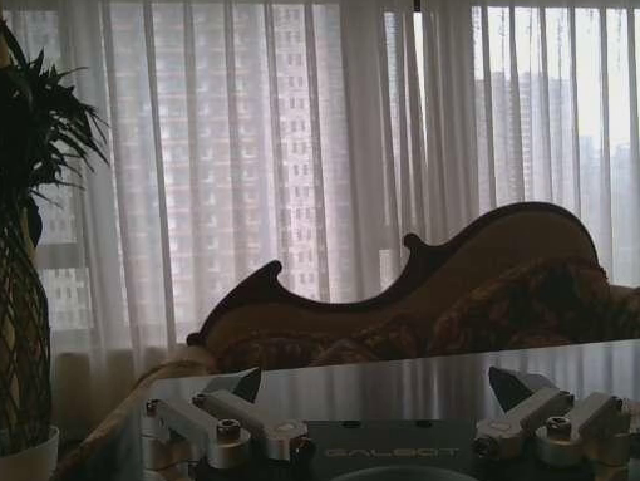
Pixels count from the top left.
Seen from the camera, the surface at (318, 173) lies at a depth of 253 centimeters.
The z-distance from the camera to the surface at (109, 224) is 247 centimeters.
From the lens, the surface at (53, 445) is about 175 centimeters away.
